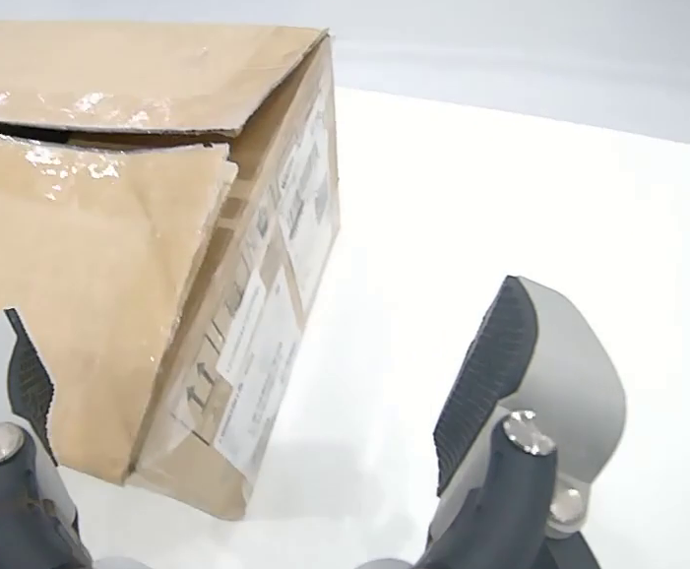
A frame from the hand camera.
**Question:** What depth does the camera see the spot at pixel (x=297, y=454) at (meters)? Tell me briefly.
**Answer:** The spot at pixel (x=297, y=454) sits 0.303 m from the camera.

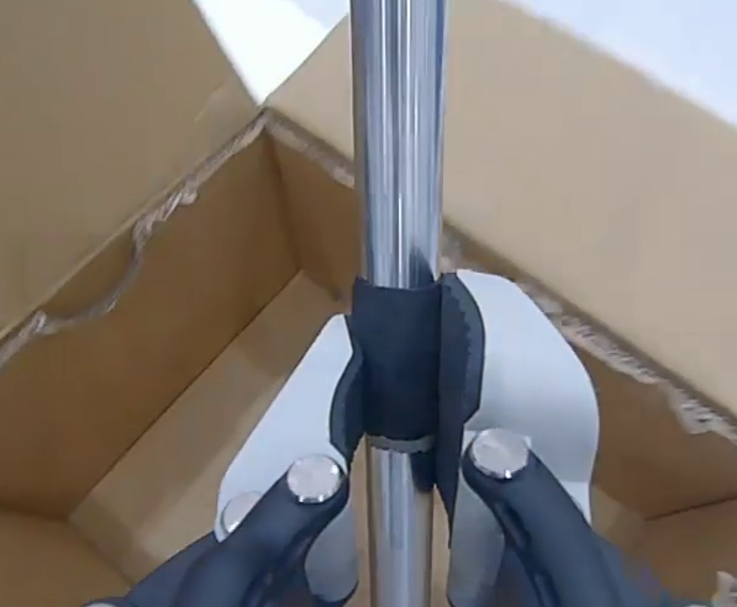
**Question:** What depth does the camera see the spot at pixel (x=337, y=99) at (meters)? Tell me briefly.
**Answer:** The spot at pixel (x=337, y=99) sits 0.294 m from the camera.

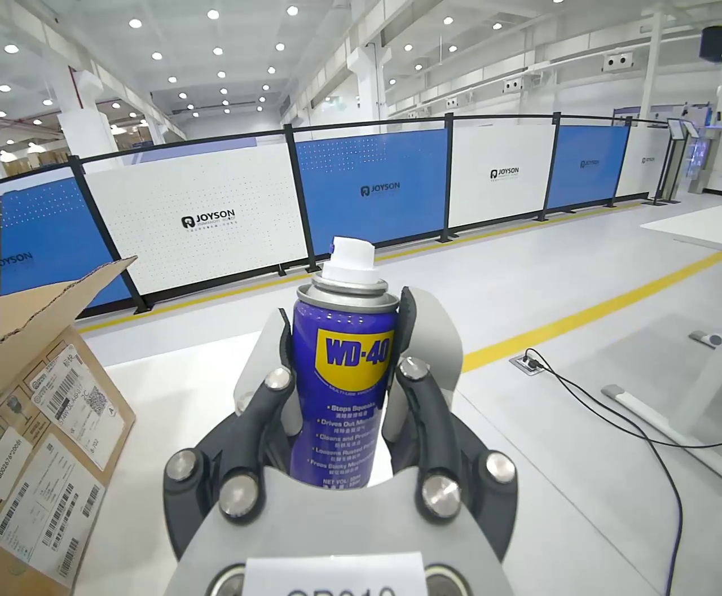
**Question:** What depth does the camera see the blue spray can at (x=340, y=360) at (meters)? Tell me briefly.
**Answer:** The blue spray can at (x=340, y=360) sits 0.097 m from the camera.

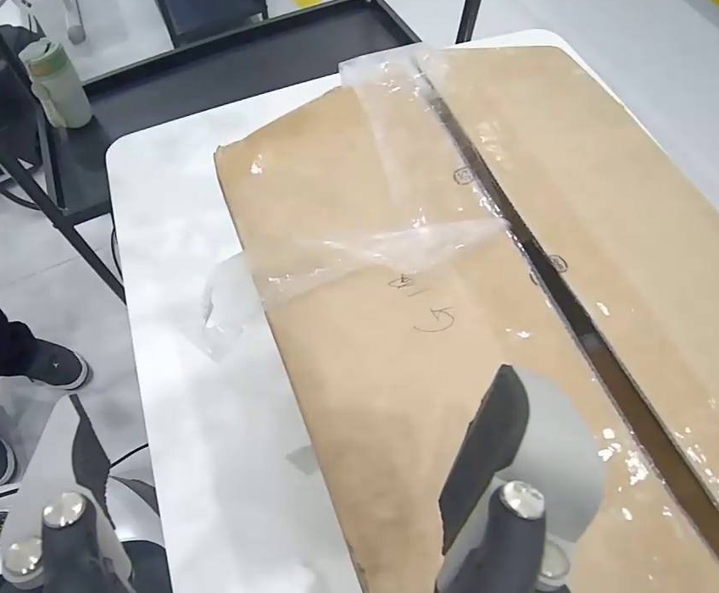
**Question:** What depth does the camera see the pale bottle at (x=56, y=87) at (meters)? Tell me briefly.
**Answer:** The pale bottle at (x=56, y=87) sits 0.710 m from the camera.

